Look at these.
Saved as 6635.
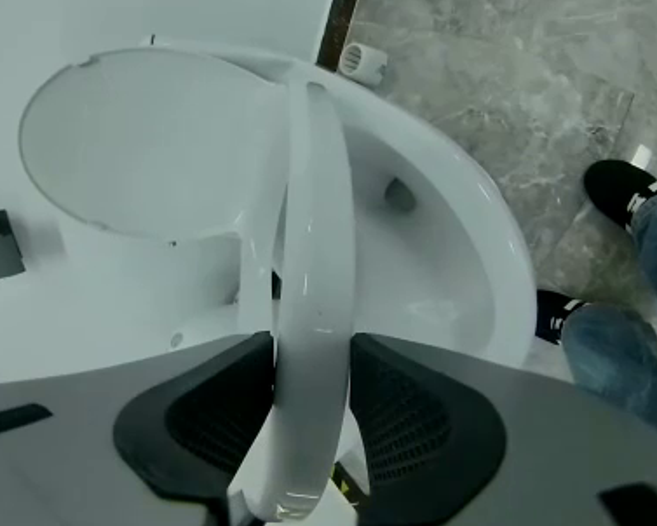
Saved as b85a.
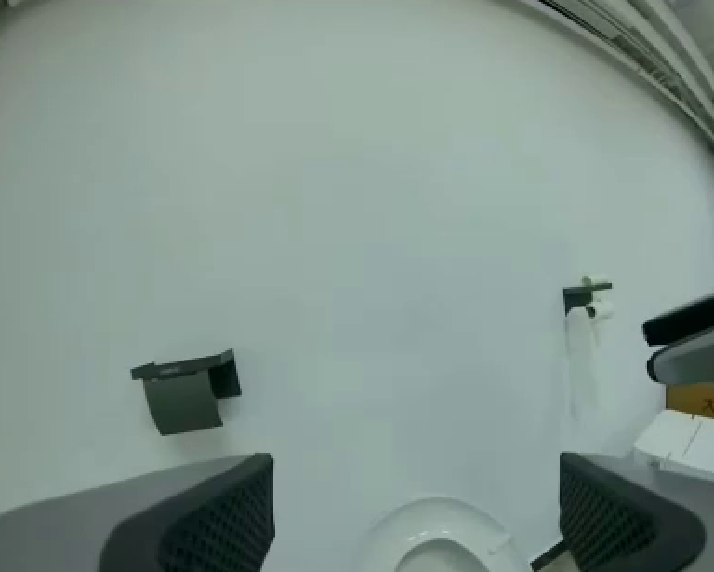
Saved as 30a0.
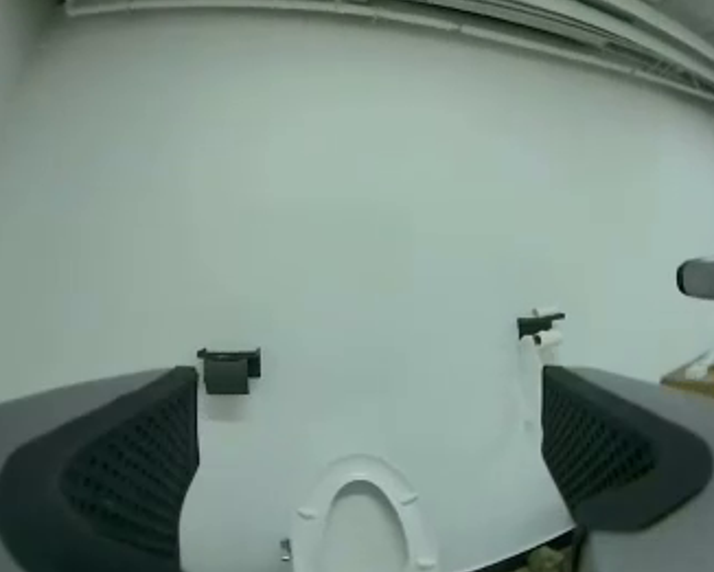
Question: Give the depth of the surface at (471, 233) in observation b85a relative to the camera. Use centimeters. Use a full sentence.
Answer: Judging by eye, the surface at (471, 233) in observation b85a is 70.6 centimeters from the camera.

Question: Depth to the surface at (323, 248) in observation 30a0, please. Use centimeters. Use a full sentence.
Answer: Seen from the camera, the surface at (323, 248) in observation 30a0 lies at a depth of 111.2 centimeters.

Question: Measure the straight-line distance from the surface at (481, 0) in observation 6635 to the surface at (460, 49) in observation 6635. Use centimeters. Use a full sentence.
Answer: The vector from the surface at (481, 0) in observation 6635 to the surface at (460, 49) in observation 6635 has a length of 12.9 centimeters.

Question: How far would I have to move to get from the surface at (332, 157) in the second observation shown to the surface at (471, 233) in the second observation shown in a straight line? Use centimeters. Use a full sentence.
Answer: The real-world distance between the surface at (332, 157) in the second observation shown and the surface at (471, 233) in the second observation shown is approximately 40.0 centimeters.

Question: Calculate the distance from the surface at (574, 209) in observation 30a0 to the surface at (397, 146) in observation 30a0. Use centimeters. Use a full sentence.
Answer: As the crow flies, the surface at (574, 209) in observation 30a0 to the surface at (397, 146) in observation 30a0 is 88.6 centimeters.

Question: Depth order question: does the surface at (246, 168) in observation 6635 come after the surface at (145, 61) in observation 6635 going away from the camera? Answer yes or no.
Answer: yes

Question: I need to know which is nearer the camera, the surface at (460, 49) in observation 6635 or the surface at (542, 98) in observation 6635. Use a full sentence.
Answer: When the surface at (460, 49) in observation 6635 and the surface at (542, 98) in observation 6635 are compared by distance to the camera, the closer is the surface at (542, 98) in observation 6635.

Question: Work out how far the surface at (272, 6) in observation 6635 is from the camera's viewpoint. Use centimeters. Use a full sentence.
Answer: The surface at (272, 6) in observation 6635 has a depth from the camera of 47.9 centimeters.

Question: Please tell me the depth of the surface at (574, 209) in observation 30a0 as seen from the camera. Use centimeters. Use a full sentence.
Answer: From the lens, the surface at (574, 209) in observation 30a0 is about 130.7 centimeters away.

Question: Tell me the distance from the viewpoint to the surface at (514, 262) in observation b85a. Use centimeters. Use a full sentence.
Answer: Judging by eye, the surface at (514, 262) in observation b85a is 72.4 centimeters from the camera.

